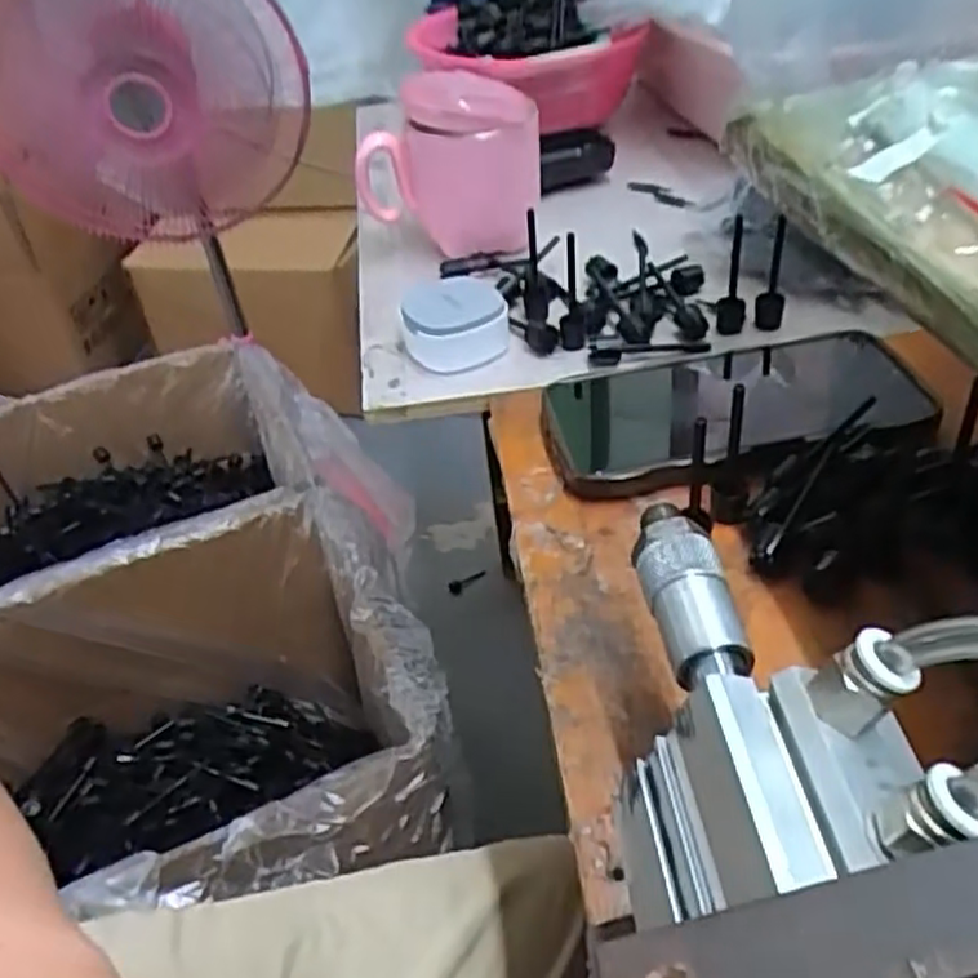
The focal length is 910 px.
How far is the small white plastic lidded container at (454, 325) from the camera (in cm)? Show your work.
Edge pixels: (400, 325), (509, 325)
Physical size: about 5.8 cm
Size in pixels = 509 - 400 = 109 px
Distance from the camera = focal length * physical size / size in pixels = 910 * 5.8 / 109 = 48.4 cm
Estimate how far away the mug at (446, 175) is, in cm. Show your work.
Edge pixels: (446, 71), (447, 257)
Physical size: about 11.5 cm
Size in pixels = sqrt((447 - 446)^2 + (257 - 71)^2) = 186 px
Distance from the camera = focal length * physical size / size in pixels = 910 * 11.5 / 186 = 56.3 cm
